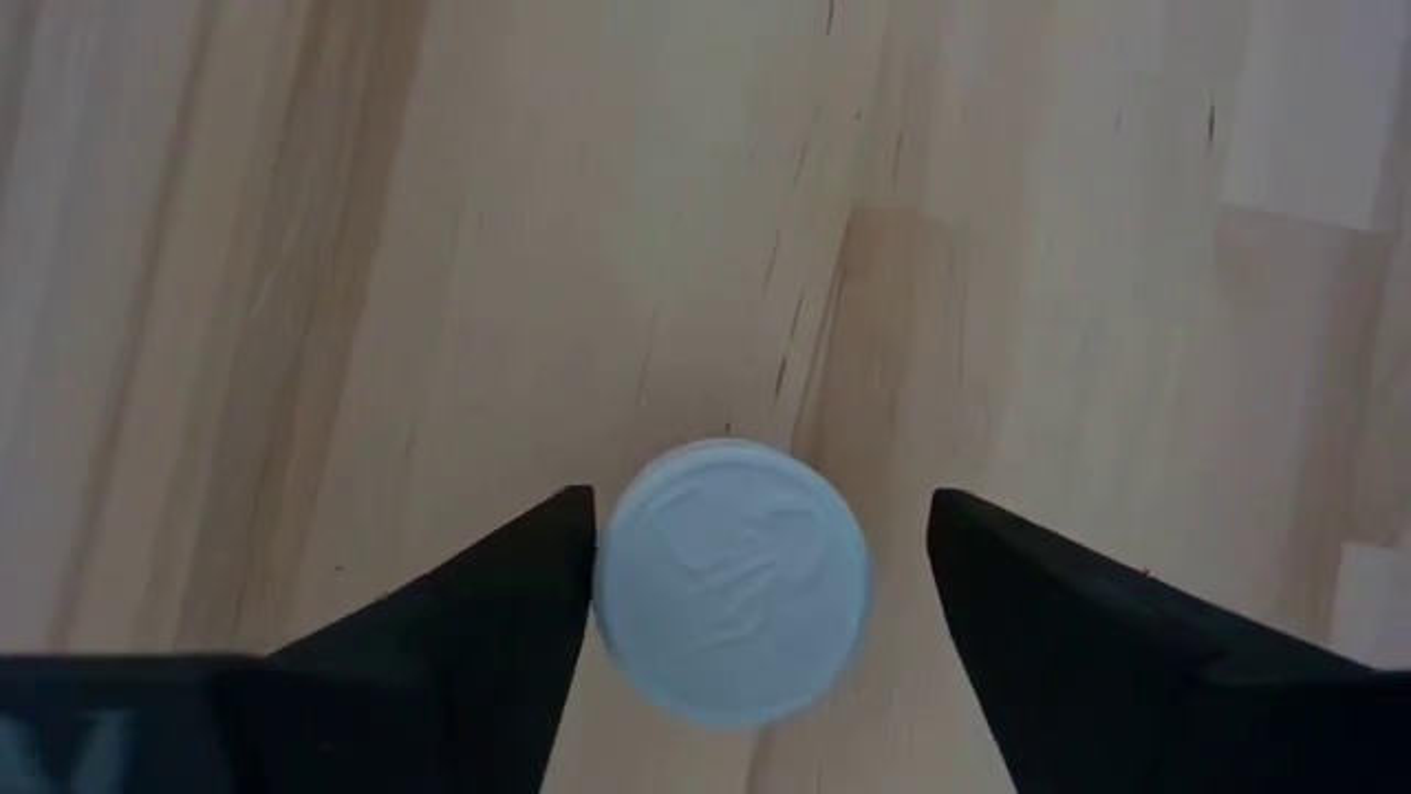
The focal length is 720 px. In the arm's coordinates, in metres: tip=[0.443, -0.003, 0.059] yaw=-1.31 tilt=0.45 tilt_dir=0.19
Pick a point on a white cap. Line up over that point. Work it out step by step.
White cap: pixel (733, 578)
Going straight down, the gripper lands at: (776, 528)
Gap right in the picture ≈ -0.007 m
Gap up in the picture ≈ -0.005 m
Picture right, in the arm's axes = (cos(yaw), sin(yaw)) = (cos(-1.31), sin(-1.31)) = (0.258, -0.966)
Picture up, in the arm's axes = (-sin(yaw), cos(yaw)) = (0.966, 0.258)
Move = gap right · picture right + gap up · picture up = -0.007 · (0.258, -0.966) + (-0.005) · (0.966, 0.258) = (-0.007, 0.005) m
Target = tip + move = (0.443, -0.003) + (-0.007, 0.005) = (0.436, 0.002) m
Distance to move = √((-0.007)² + 0.005²) = 0.009 m
Lined up before moving (within 0.02 m)? 0.009 < 0.02, so yes
